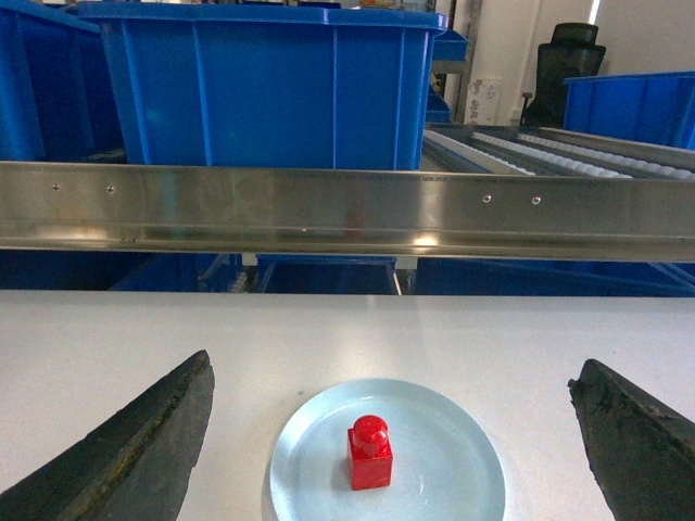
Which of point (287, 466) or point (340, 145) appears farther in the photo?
point (340, 145)

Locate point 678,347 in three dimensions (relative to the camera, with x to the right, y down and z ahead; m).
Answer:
(0.383, 0.094, 0.517)

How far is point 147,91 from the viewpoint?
437 millimetres

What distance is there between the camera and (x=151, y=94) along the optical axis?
1.437 ft

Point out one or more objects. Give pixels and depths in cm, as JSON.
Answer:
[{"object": "red block", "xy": [371, 453], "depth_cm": 32.6}, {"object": "pale blue plate", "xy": [455, 467], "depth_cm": 35.7}]

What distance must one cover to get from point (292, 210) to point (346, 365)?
17.9 centimetres

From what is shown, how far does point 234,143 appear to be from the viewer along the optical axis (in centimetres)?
46.0

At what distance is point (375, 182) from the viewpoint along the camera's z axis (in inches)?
18.43

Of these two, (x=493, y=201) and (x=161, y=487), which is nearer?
(x=161, y=487)

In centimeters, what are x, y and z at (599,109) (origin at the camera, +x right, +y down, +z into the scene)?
(64.0, -42.1, 113.9)

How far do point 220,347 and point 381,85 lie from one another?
331mm

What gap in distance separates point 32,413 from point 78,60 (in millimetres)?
417

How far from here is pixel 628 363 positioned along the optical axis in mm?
491

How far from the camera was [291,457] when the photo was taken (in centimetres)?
36.2

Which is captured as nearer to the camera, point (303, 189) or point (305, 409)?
point (305, 409)

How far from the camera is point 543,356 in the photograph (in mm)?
494

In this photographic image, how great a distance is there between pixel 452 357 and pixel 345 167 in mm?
241

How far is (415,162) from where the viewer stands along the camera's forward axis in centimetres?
48.7
